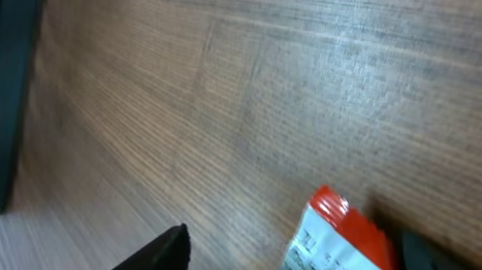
the long red snack packet at (338, 269) lateral side = right
the long red snack packet at (338, 269) distance to camera (metres) = 0.086
